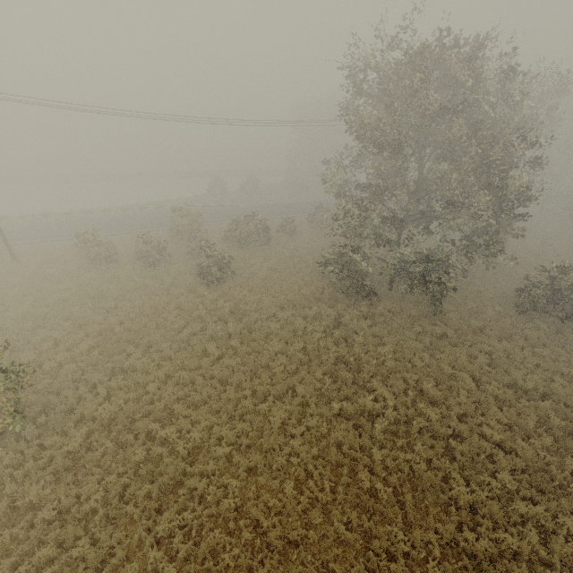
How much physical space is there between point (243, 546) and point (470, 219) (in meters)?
16.9

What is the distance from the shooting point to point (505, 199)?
13906 millimetres

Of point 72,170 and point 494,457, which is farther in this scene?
point 72,170

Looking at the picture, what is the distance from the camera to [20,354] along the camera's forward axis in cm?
1429

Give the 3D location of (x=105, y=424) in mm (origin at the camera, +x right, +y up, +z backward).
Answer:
(-7129, -5439, -11266)

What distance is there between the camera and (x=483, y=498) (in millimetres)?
9102

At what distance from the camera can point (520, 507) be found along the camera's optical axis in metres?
9.00

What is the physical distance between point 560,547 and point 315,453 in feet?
23.7

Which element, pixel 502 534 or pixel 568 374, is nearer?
pixel 502 534

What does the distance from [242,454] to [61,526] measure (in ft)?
18.4

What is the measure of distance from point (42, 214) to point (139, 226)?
448 inches

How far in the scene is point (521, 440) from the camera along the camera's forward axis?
10859mm

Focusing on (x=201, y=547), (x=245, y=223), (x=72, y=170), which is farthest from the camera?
(x=72, y=170)

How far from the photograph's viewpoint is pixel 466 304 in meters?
19.8

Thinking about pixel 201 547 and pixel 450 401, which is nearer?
pixel 201 547

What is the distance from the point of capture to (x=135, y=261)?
79.0ft

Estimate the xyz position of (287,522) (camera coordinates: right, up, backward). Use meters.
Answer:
(0.04, -7.29, -8.85)

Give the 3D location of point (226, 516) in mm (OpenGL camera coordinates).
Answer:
(-1826, -7045, -8789)

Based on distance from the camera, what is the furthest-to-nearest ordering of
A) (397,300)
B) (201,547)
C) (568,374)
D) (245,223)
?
(245,223)
(397,300)
(568,374)
(201,547)

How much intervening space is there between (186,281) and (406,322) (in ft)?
51.1

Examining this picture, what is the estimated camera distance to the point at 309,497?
946 cm

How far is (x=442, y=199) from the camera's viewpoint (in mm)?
16750
